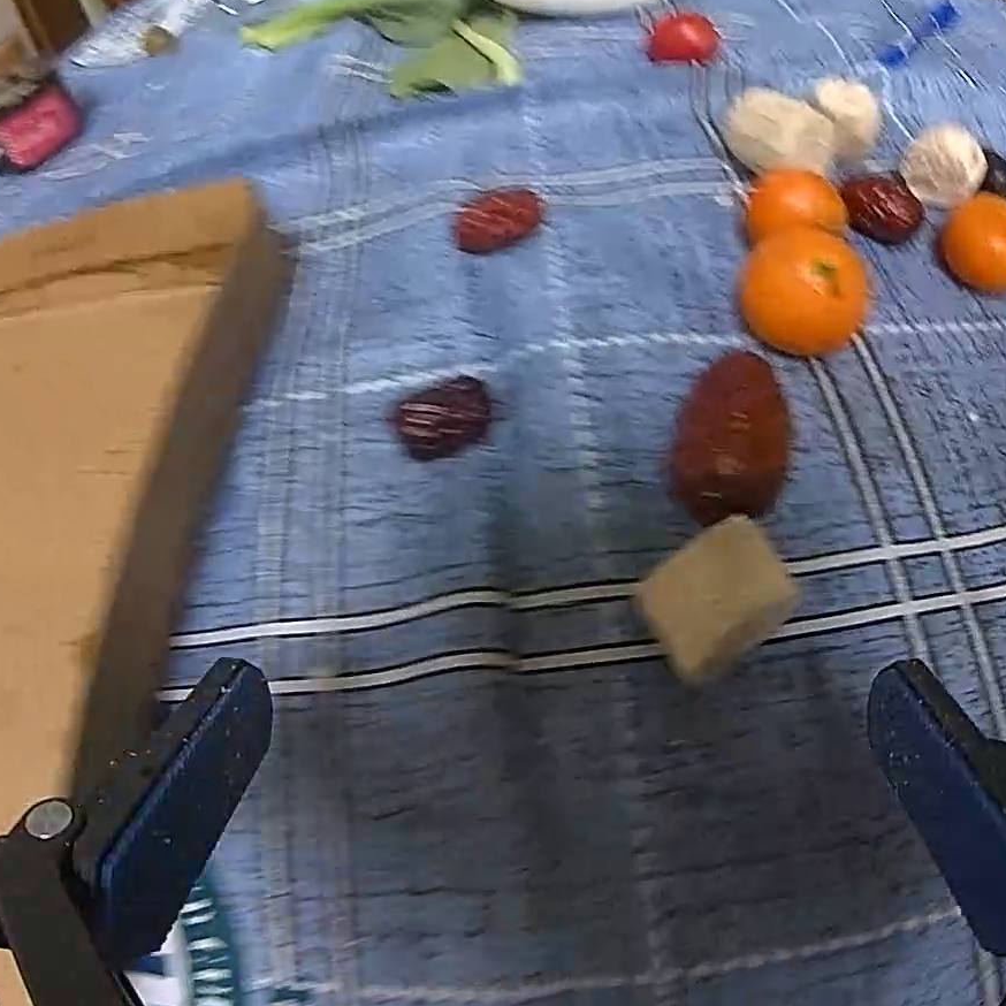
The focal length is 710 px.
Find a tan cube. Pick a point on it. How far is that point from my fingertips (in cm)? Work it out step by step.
Where the fingertips would meet: pixel (570, 640), depth ≈ 13.1 cm
Tan cube: pixel (717, 594), depth ≈ 12.8 cm
Ahead = object depth - fingertip depth = 12.8 - 13.1 = -0.3 cm
Right of the fingertips ≈ 2.7 cm
Down from the fingertips ≈ -0.9 cm
Straight-line distance = sqrt(ahead^2 + right^2 + down^2) = sqrt((-0.3)^2 + 2.7^2 + (-0.9)^2) = 2.9 cm
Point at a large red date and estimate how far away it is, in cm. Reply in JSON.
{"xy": [728, 435], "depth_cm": 15.3}
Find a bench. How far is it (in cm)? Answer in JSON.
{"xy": [460, 892], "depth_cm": 12.3}
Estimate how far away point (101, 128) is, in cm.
32.9
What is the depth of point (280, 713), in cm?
14.7
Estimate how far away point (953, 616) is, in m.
0.147
